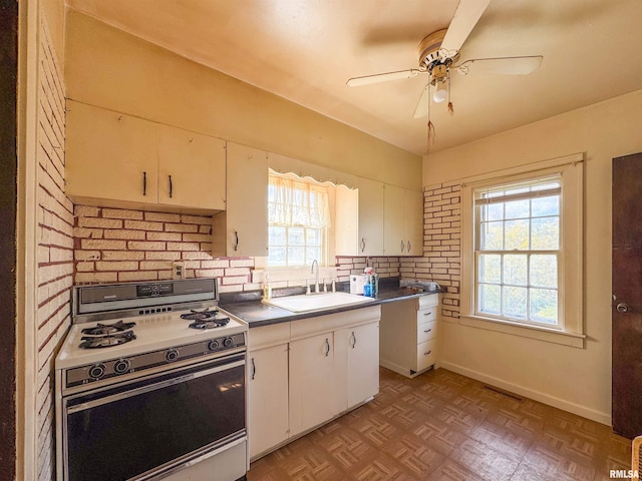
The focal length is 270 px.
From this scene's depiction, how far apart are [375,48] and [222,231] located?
159 centimetres

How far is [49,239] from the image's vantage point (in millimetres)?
1051

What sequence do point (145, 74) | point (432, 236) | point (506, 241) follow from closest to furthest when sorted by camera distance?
point (145, 74)
point (506, 241)
point (432, 236)

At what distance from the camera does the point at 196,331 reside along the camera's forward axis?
1.48 m

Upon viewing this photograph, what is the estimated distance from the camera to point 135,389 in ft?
4.11

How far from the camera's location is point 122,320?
65.4 inches

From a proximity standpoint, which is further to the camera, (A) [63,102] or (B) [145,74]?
(B) [145,74]

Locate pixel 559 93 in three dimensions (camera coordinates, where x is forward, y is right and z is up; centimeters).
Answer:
(213, 190, 117)

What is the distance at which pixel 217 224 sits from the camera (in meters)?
2.06

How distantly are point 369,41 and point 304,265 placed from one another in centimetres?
194

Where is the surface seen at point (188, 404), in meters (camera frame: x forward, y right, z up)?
(1.41, -0.70, -0.86)

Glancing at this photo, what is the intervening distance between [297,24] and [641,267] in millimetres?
2929

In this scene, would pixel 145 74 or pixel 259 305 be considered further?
pixel 259 305

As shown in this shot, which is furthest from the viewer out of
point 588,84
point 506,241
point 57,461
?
point 506,241

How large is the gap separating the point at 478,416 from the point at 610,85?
2836 mm

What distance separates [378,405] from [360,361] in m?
0.51

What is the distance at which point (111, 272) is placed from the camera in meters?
1.71

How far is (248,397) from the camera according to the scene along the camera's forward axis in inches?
65.0

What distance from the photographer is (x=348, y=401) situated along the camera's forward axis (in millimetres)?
2258

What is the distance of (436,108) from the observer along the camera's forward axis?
2.36 m

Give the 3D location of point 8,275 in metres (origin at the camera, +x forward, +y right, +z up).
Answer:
(0.74, -0.87, -0.10)

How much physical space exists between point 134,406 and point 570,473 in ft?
8.63

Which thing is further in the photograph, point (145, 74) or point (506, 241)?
point (506, 241)
